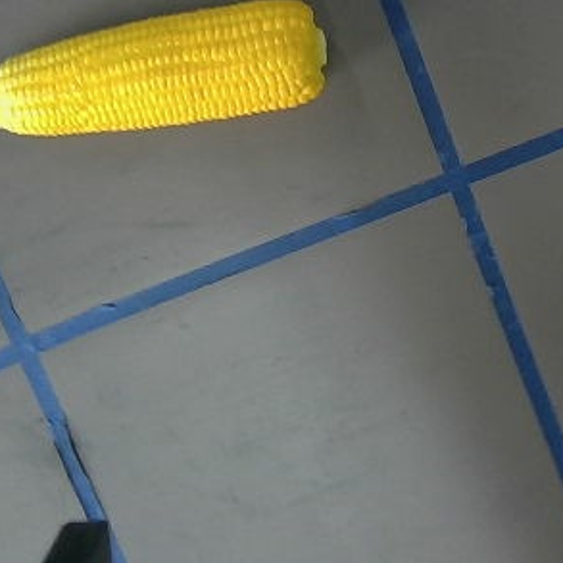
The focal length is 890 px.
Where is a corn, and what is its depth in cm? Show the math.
Position in the image: (239, 60)
Edge pixels: (127, 24), (144, 126)
Span in the image = √((144 - 127)² + (126 - 24)²) = 103 px
Actual span ≈ 4.7 cm
Depth = focal length × actual span / span in the image = 890 × 4.7 / 103 = 40.6 cm
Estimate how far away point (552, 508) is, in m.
0.465
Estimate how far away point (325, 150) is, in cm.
44.7
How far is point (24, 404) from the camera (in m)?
0.464
